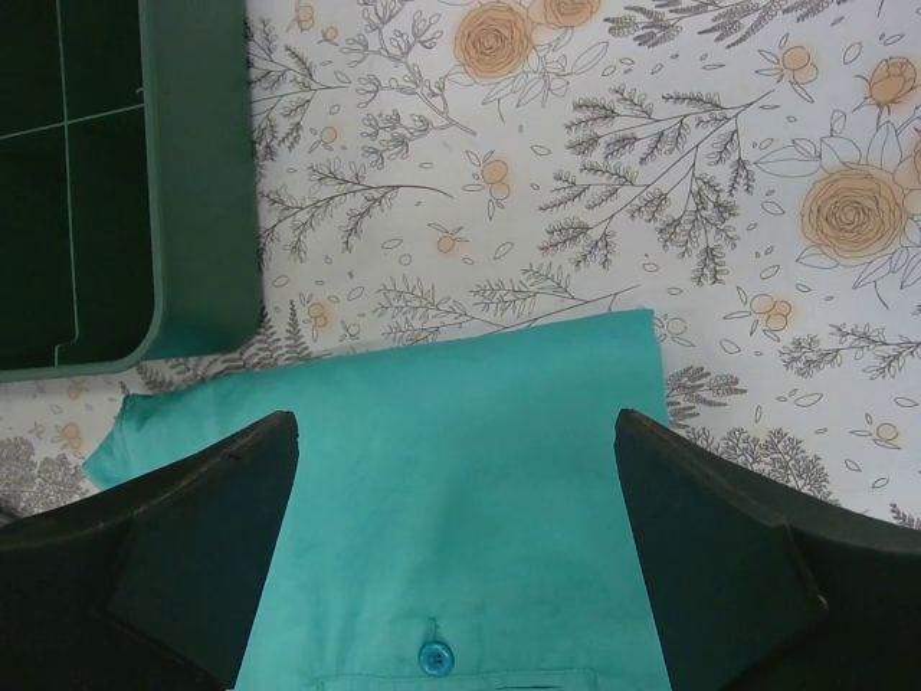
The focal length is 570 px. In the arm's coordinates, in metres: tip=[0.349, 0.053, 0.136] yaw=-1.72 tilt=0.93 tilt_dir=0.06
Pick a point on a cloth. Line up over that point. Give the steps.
Cloth: at (455, 517)
Going straight down, the gripper lands at: (515, 405)
Error right in the image ≈ -0.027 m
Error up in the image ≈ -0.049 m
Image right, in the arm's axes = (cos(yaw), sin(yaw)) = (cos(-1.72), sin(-1.72)) = (-0.149, -0.989)
Image up, in the arm's axes = (-sin(yaw), cos(yaw)) = (0.989, -0.149)
Move = error right × image right + error up × image up = -0.027 × (-0.149, -0.989) + (-0.049) × (0.989, -0.149) = (-0.044, 0.034) m
Goal = tip + move = (0.349, 0.053) + (-0.044, 0.034) = (0.305, 0.087) m
Distance to move = √((-0.044)² + 0.034²) = 0.056 m
Already lined up (within 0.02 m)? 0.056 ≥ 0.02, so no
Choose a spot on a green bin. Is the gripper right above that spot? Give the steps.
Green bin: at (130, 258)
Going straight down, the gripper lands at: (515, 405)
Error right in the image ≈ -0.200 m
Error up in the image ≈ 0.071 m
Image right, in the arm's axes = (cos(yaw), sin(yaw)) = (cos(-1.72), sin(-1.72)) = (-0.149, -0.989)
Image up, in the arm's axes = (-sin(yaw), cos(yaw)) = (0.989, -0.149)
Move = error right × image right + error up × image up = -0.200 × (-0.149, -0.989) + 0.071 × (0.989, -0.149) = (0.100, 0.187) m
Goal = tip + move = (0.349, 0.053) + (0.100, 0.187) = (0.449, 0.240) m
Distance to move = √(0.100² + 0.187²) = 0.212 m
Lined up (within 0.02 m)? 0.212 ≥ 0.02, so no
